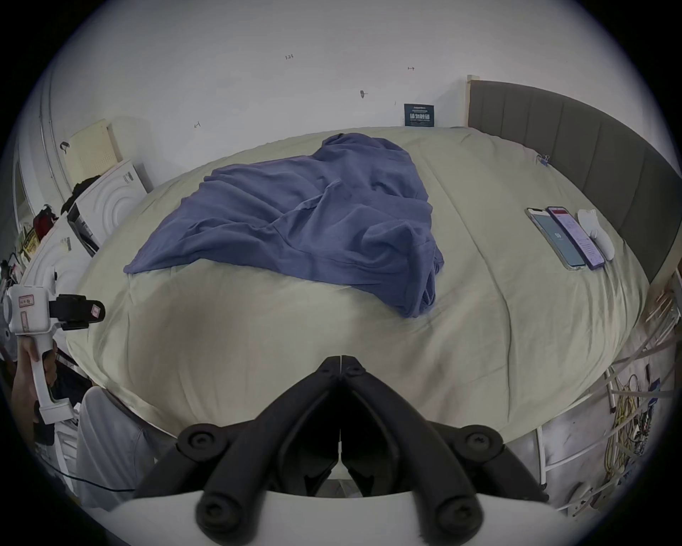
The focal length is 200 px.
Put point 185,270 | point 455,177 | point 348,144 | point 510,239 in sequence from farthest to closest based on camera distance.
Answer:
point 348,144 → point 455,177 → point 185,270 → point 510,239

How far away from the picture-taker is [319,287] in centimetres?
20.8

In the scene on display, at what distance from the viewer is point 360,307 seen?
187mm

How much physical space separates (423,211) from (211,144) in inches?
51.81

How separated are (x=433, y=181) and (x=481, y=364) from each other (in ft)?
1.072

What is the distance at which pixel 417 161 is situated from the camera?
15.67 inches

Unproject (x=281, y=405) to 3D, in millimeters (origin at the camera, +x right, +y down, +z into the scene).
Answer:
(-22, 49, 63)

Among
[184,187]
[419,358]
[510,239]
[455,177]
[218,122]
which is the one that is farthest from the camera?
[218,122]

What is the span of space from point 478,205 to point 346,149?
29.5 cm

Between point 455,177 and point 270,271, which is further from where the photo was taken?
point 455,177

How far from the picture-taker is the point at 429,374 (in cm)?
13.8

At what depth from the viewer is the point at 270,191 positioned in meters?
0.339

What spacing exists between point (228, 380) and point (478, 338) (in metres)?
0.230

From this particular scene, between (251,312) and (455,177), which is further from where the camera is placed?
(455,177)

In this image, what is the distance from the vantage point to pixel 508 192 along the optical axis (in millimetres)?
293

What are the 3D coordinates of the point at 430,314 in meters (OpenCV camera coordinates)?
(0.082, 0.038, 0.171)

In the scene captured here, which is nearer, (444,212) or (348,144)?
(444,212)

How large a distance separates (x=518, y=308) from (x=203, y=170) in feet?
3.942

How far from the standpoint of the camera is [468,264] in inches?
7.96

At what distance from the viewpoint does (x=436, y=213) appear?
268 millimetres

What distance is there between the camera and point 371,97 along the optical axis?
30.96 inches

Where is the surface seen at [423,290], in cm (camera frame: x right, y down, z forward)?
(7.0, 1.5, 16.2)

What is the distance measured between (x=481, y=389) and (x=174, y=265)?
43.7 centimetres
